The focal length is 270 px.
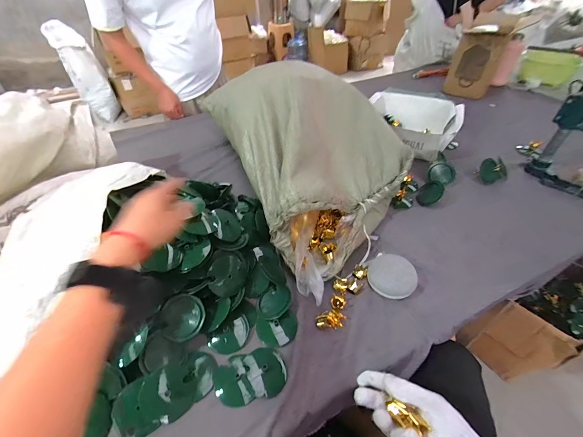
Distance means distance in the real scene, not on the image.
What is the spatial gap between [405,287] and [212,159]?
2.402 feet

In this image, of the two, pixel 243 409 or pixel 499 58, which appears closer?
pixel 243 409

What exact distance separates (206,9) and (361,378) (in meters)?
1.29

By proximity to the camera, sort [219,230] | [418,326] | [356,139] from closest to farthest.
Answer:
[418,326] → [219,230] → [356,139]

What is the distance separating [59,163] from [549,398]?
1640 millimetres

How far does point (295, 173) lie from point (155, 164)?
62.1 centimetres

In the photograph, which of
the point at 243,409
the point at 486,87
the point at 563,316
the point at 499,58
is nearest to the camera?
the point at 243,409

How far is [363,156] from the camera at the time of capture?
0.69 m

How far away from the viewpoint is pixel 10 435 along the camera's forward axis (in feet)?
0.56

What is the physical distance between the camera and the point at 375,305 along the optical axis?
20.83 inches

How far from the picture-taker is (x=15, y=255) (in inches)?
16.57

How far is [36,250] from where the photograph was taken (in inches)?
17.35

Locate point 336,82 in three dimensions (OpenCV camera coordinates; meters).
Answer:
(0.125, -0.383, 0.763)

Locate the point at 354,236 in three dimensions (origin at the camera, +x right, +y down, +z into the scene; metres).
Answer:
(0.137, 0.039, 0.592)

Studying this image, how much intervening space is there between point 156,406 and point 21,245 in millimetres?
331

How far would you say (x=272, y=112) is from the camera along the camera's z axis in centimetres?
69.4

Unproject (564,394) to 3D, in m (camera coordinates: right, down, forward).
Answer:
(0.920, 0.591, 0.912)

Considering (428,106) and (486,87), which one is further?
(486,87)

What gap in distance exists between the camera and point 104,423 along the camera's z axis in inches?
16.40

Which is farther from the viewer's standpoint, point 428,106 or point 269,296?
point 428,106

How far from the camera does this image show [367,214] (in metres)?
0.64

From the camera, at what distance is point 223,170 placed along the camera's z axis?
2.917ft

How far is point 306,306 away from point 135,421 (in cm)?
31.7
